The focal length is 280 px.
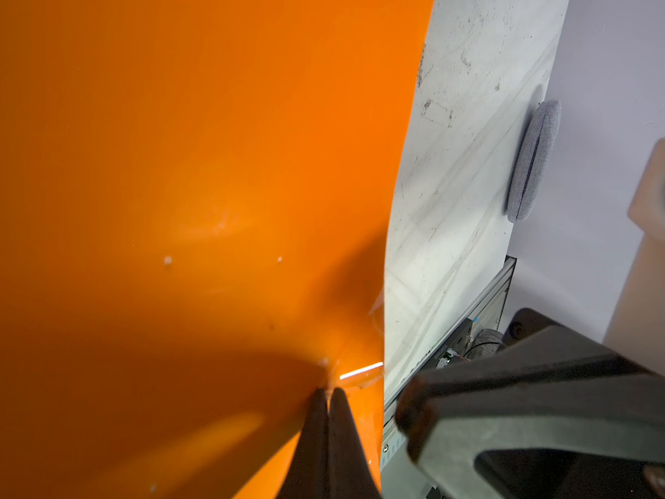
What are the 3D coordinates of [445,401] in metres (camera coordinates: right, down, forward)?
(0.028, 0.035, 0.069)

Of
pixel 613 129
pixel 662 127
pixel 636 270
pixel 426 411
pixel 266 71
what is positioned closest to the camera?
pixel 266 71

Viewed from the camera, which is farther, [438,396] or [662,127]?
[662,127]

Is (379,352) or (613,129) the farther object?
(613,129)

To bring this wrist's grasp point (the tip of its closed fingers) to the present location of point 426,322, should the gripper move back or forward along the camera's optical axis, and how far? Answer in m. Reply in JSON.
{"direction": "forward", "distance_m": 0.257}

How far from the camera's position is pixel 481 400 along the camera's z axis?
2.77 inches

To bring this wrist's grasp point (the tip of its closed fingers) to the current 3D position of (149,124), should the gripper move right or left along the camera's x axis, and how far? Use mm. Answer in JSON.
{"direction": "left", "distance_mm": 27}

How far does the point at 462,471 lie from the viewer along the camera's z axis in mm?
70

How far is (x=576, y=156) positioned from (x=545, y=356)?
1.663 ft

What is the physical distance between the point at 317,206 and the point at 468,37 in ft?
0.822

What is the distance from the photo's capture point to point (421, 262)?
0.291m

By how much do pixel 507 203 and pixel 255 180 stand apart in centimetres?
48.3

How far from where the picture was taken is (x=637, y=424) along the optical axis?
0.069m

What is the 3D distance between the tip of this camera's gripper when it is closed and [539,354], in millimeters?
70

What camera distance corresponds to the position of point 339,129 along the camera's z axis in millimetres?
60

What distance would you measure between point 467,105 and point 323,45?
0.848ft

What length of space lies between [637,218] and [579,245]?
51.8 cm

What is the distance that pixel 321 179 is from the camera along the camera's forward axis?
0.199 ft

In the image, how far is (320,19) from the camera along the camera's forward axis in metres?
0.052

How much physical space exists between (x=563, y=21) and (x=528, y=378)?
0.517 m

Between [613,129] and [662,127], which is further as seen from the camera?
[613,129]

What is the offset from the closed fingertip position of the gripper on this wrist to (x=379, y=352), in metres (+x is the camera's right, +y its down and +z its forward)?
(0.021, -0.010, 0.022)

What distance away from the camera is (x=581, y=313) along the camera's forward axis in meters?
0.540

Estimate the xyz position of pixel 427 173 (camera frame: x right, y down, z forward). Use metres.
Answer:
(0.084, -0.062, 0.247)

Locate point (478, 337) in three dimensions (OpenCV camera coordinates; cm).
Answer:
(27.8, 15.7, 54.0)

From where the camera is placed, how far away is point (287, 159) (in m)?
0.055

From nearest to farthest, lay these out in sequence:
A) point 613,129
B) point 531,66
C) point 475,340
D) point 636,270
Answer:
point 636,270, point 531,66, point 613,129, point 475,340
